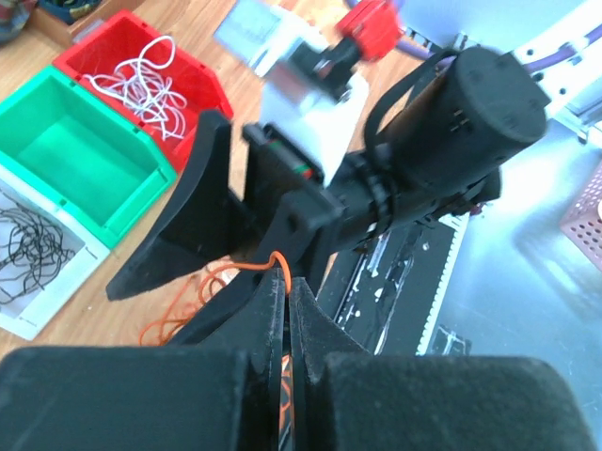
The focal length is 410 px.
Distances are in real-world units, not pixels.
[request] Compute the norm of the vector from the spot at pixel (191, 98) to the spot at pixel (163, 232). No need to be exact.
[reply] 38cm
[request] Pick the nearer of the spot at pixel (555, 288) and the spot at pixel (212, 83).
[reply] the spot at pixel (212, 83)
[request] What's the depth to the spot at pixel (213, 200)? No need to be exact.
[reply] 23cm
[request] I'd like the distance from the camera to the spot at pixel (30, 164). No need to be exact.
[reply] 48cm
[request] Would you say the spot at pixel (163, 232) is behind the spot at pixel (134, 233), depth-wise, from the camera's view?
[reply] nope
